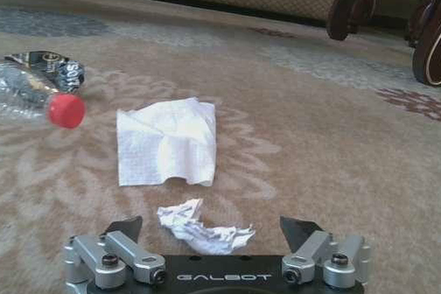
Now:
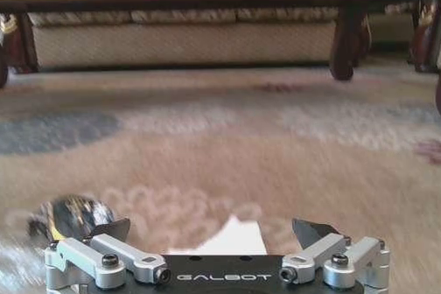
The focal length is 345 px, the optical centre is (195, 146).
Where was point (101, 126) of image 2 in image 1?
[89, 27]
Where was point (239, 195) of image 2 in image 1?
[205, 90]
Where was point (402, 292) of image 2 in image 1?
[321, 163]
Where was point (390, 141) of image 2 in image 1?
[359, 83]
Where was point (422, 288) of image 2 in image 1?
[339, 164]
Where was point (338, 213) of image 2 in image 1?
[289, 115]
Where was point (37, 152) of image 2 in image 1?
[22, 33]
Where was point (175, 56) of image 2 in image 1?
out of view
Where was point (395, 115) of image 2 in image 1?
[372, 68]
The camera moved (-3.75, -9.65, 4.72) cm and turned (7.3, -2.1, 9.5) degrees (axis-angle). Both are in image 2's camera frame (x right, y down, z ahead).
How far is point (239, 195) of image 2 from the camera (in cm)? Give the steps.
In image 1: (205, 90)
Lens distortion: small
Corrected for the turn = (205, 90) rotated by (-7.3, 2.1, -9.5) degrees = (212, 132)
Disparity in y = 132 - 195 = -63 px
Pixels from centre = 132 - 146 = -14 px
Depth = (focal length · move down - pixels from centre · move ahead) / disparity = (345 · (-9.65) - (-14) · 4.72) / (-63) = (-3329.25 - (-66.08)) / (-63) = -3263.17 / (-63) = 51.8 cm
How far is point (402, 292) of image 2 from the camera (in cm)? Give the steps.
In image 1: (321, 163)
Lens distortion: small
Corrected for the turn = (321, 163) rotated by (-7.3, 2.1, -9.5) degrees = (342, 185)
Disparity in y = 185 - 292 = -107 px
Pixels from centre = 185 - 146 = 39 px
Depth = (focal length · move down - pixels from centre · move ahead) / disparity = (345 · (-9.65) - 39 · 4.72) / (-107) = (-3329.25 - 184.08) / (-107) = -3513.33 / (-107) = 32.8 cm
